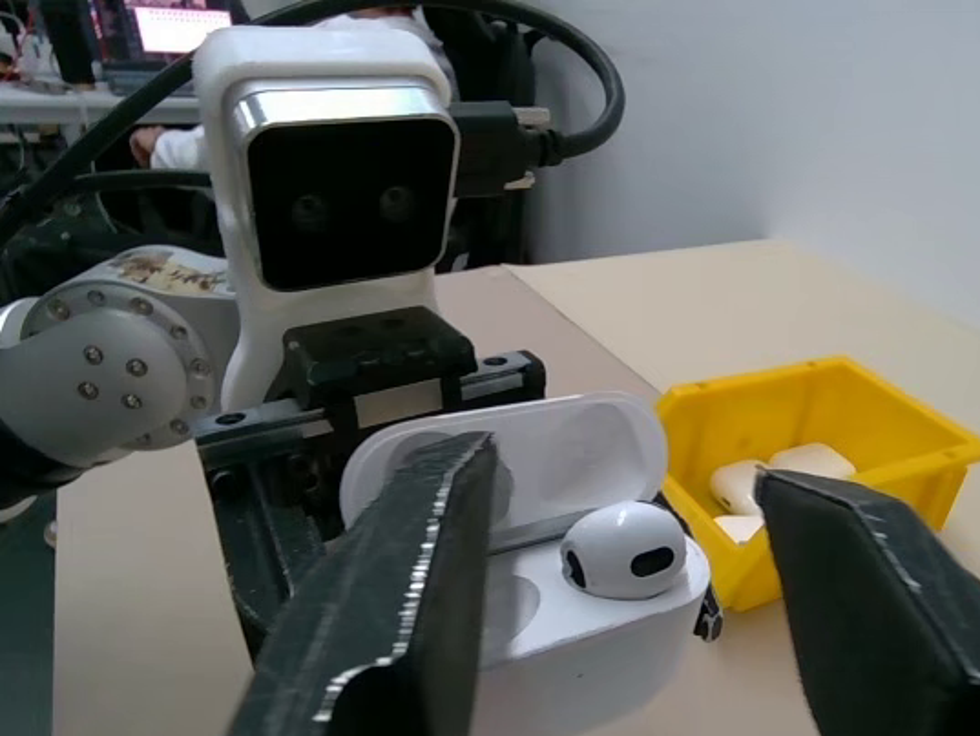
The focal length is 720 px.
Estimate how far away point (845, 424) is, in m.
0.449
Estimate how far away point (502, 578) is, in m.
0.116
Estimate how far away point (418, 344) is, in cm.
15.1
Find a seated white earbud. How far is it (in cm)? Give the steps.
Pixel: (623, 552)
Opposite edges: (561, 549), (685, 549)
Size in pixels = 685 − 561 = 124 px
True size ≈ 1.9 cm
Depth = focal length × true size / size in pixels = 720 × 1.9 / 124 = 11.0 cm
